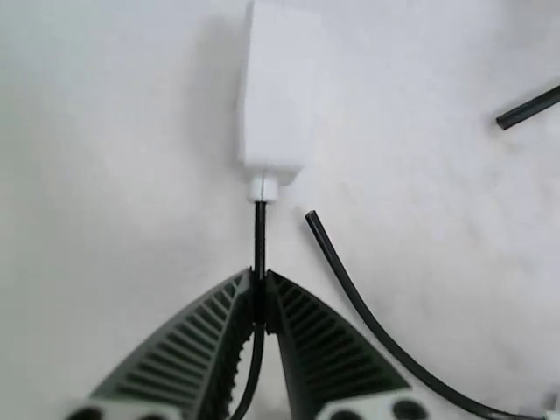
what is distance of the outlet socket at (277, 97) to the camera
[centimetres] 11.7 cm, roughly.
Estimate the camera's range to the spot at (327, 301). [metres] Roughly 0.165 m from the viewpoint.
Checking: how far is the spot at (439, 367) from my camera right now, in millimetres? Depth: 165 mm.
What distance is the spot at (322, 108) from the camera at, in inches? It's 5.9 in away.
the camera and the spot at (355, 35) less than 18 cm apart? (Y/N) Y.
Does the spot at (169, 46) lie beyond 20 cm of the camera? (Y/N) N.
